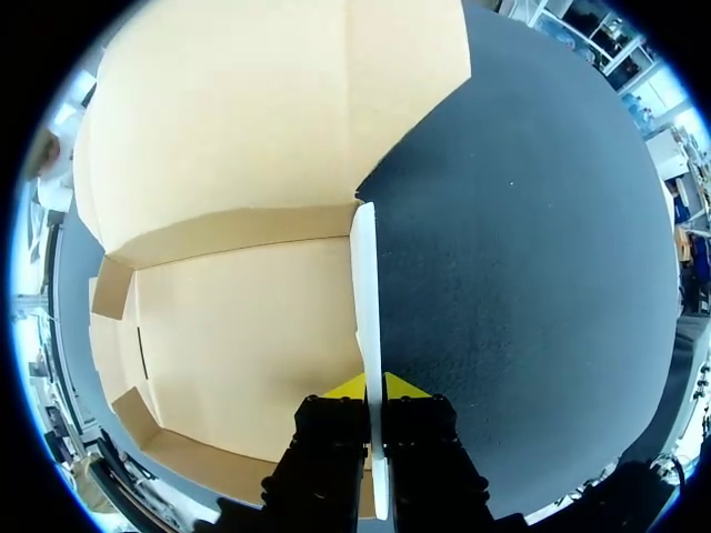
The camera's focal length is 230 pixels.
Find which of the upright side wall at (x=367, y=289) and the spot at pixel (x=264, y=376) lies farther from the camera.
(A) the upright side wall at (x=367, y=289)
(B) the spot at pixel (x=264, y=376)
B

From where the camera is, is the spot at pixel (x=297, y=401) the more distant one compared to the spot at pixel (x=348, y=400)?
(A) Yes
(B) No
A

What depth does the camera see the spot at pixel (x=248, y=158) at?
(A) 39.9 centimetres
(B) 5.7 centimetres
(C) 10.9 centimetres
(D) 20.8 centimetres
C

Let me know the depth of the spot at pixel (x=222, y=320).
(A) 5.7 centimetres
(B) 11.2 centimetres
B

